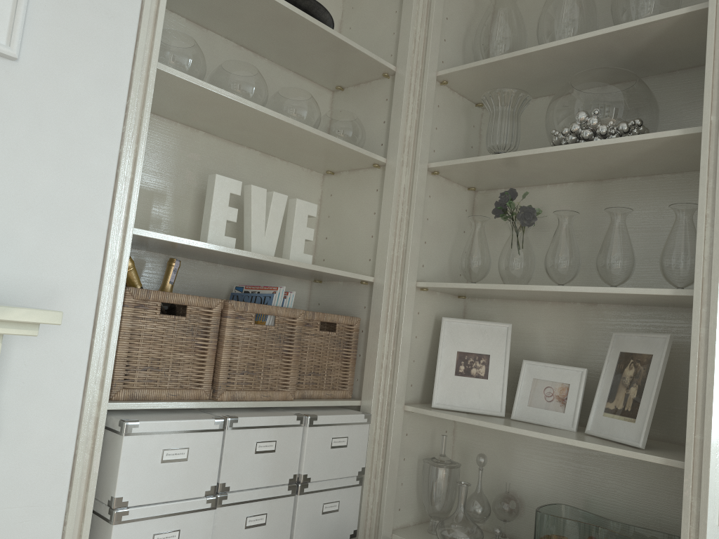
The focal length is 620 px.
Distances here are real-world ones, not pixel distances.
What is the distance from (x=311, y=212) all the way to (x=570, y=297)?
84 centimetres

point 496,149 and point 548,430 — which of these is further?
point 496,149

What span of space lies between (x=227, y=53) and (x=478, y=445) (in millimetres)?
1591

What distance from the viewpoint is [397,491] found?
2053 mm

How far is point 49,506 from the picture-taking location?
1.29 metres

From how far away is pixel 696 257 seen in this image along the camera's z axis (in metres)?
1.46

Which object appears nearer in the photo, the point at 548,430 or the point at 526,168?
the point at 548,430

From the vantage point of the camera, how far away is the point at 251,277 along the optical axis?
212 centimetres

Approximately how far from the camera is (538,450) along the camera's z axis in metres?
2.05

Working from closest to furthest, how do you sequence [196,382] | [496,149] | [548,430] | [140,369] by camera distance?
[140,369] < [196,382] < [548,430] < [496,149]

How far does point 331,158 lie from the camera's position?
2.14 metres

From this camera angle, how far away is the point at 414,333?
2110mm

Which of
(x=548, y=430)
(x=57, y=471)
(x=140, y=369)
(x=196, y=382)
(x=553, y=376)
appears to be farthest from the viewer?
(x=553, y=376)

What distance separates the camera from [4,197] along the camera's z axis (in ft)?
4.01

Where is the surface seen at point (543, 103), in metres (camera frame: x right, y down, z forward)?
(0.66, -0.59, 2.23)

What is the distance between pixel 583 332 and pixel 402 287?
1.96ft

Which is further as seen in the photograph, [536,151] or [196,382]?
[536,151]

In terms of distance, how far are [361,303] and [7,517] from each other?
1.20 metres

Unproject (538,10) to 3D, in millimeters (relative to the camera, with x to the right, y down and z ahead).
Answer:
(663, -956, 2301)

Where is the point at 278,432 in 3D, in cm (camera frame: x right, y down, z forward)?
(-22, 45, 170)

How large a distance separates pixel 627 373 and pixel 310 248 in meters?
1.16

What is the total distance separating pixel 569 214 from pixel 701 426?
2.44 feet

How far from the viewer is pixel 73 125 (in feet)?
4.32
